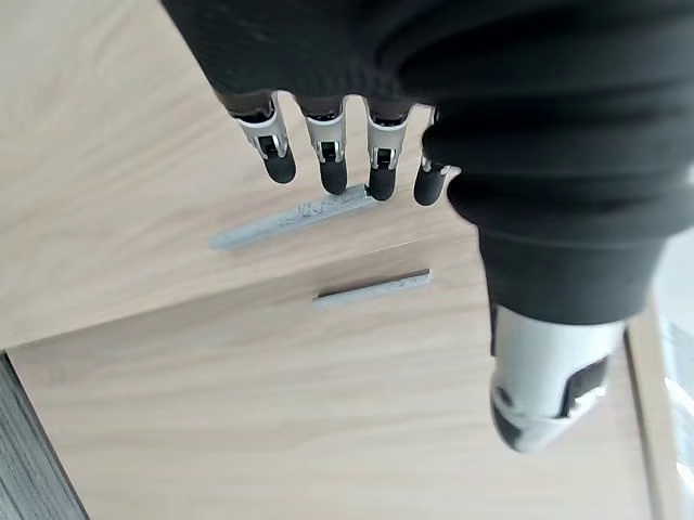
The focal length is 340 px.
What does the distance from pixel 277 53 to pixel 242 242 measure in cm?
26.2

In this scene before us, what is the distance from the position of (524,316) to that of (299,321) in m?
0.279

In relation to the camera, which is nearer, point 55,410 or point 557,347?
point 557,347

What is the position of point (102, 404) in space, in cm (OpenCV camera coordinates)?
(-35.9, 18.0, 47.7)

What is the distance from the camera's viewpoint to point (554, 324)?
6.1 centimetres

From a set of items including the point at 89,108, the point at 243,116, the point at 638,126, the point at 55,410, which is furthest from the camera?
the point at 55,410

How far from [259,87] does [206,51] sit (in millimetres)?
12

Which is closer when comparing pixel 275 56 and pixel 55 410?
pixel 275 56

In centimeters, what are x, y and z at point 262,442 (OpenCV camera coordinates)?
(-10.8, 19.1, 39.1)

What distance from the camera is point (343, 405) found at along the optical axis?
33.9 cm

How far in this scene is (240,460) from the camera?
1.342 feet

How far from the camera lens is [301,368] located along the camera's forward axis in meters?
0.344

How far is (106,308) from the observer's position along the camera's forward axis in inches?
15.87

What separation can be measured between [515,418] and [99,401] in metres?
0.586

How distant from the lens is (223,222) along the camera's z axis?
1.027 feet

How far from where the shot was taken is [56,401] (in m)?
0.523

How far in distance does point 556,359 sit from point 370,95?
0.064 meters

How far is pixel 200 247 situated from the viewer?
1.088ft

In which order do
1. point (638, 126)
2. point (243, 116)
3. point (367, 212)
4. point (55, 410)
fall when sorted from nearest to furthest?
1. point (638, 126)
2. point (243, 116)
3. point (367, 212)
4. point (55, 410)

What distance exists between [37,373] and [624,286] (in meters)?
0.727

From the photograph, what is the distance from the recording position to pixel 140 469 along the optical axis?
48.9 centimetres

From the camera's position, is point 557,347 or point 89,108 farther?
point 89,108

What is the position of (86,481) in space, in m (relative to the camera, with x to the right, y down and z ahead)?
(-0.453, 0.343, 0.561)
